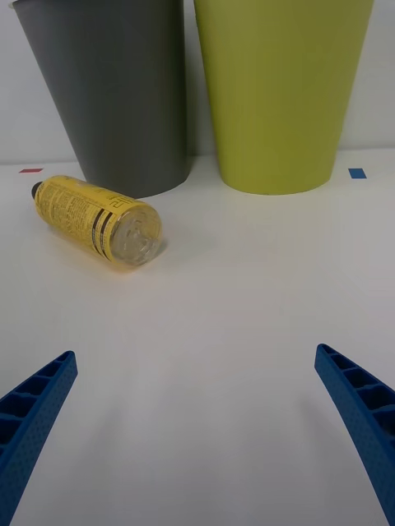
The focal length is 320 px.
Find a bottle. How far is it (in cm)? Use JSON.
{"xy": [95, 218], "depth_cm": 29.0}
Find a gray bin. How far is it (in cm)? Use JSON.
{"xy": [115, 90], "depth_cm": 36.3}
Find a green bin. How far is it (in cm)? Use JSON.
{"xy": [279, 90], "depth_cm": 33.7}
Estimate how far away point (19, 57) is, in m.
0.527
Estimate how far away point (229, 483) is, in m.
0.159
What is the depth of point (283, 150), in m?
0.378
